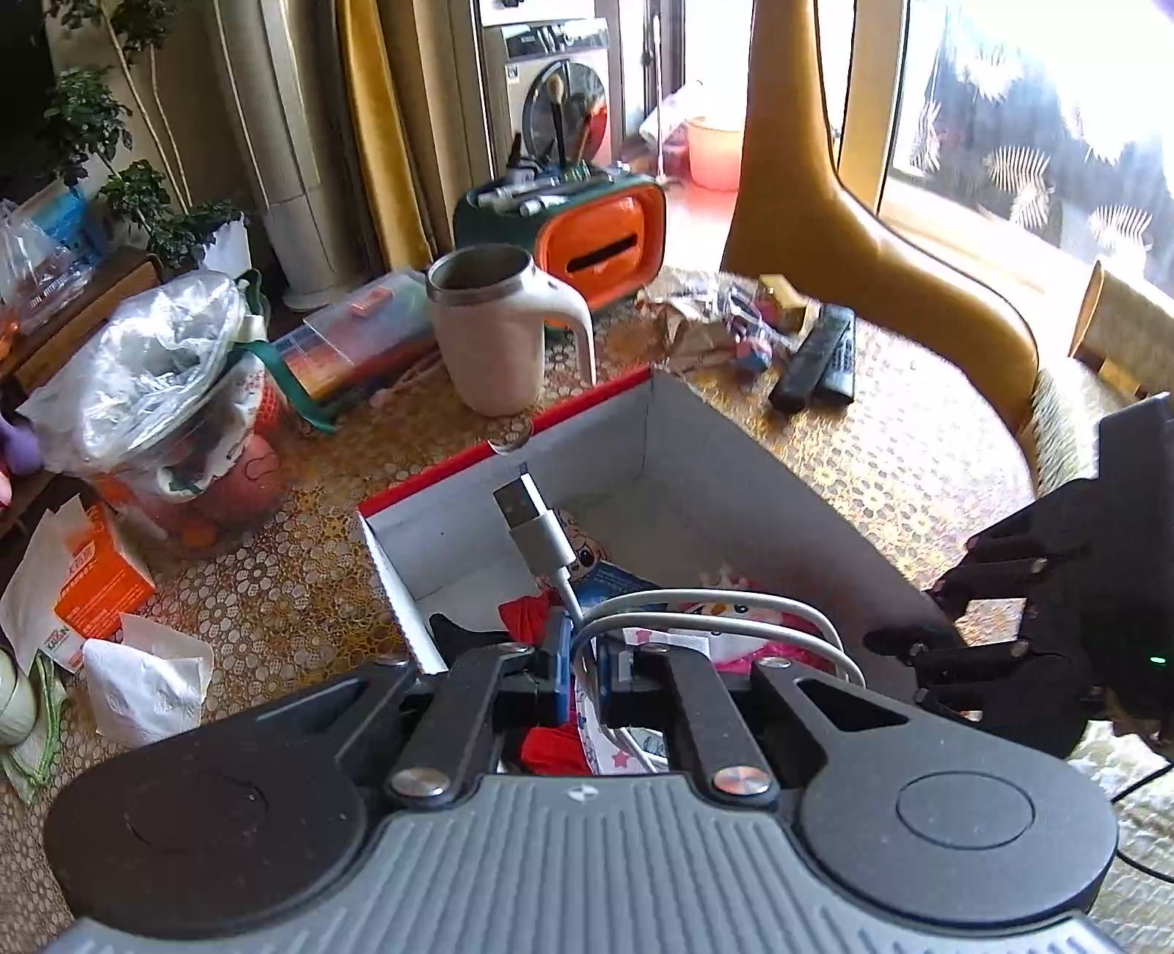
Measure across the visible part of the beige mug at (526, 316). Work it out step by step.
True size ≈ 12.4 cm
Edges: (439, 348), (582, 296)
Apparent size = √((582 − 439)² + (348 − 296)²) = 152 px
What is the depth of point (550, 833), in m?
0.05
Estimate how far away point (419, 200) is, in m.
1.51
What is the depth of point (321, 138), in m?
1.25
